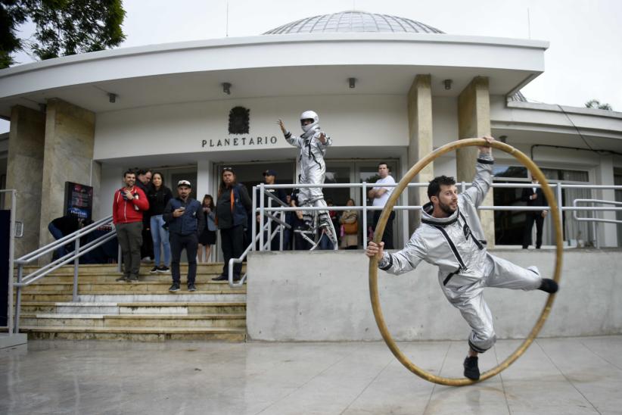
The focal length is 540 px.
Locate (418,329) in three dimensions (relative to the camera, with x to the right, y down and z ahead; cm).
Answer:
(167, 190, 841)

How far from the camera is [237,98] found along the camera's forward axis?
46.8 feet

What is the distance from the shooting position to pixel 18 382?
5.67 metres

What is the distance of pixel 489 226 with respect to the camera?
12.3 m

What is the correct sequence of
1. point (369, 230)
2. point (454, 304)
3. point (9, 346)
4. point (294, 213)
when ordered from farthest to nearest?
point (369, 230), point (294, 213), point (9, 346), point (454, 304)

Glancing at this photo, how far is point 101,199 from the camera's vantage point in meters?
15.6

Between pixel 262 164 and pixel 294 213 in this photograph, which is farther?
pixel 262 164

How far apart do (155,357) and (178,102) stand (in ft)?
29.6

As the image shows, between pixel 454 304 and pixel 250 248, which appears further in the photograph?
pixel 250 248

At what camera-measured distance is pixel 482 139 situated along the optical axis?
18.1 feet

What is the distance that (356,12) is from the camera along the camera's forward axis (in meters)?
19.8

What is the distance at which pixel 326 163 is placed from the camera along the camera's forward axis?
14.8 meters

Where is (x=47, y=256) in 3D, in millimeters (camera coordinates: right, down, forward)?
(-6780, 1255, 13930)

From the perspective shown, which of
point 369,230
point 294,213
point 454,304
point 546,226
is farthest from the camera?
point 546,226

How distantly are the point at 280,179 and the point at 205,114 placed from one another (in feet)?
8.67

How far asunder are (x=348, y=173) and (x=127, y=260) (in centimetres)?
671

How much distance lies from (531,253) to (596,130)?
8.44 meters

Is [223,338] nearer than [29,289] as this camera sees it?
Yes

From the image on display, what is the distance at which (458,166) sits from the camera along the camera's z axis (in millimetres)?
13531

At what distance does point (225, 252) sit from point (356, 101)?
6227 mm

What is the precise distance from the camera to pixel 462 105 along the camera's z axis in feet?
44.9

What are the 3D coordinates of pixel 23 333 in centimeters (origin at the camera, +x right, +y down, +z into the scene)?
(-464, 204, 876)

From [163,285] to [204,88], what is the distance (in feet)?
19.1
